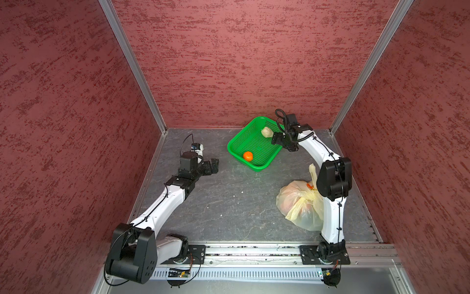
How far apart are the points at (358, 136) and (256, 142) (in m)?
0.595
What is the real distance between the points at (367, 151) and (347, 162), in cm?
50.9
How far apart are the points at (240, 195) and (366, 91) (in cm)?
88.6
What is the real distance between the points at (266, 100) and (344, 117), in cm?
53.1
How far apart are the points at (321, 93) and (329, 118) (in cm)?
23.2
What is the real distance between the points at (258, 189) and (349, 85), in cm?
79.2
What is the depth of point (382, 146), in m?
0.848
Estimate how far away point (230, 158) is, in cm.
108.3
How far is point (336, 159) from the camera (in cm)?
57.7
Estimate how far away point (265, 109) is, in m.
1.142
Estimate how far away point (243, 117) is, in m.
1.201
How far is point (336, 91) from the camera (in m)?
1.052
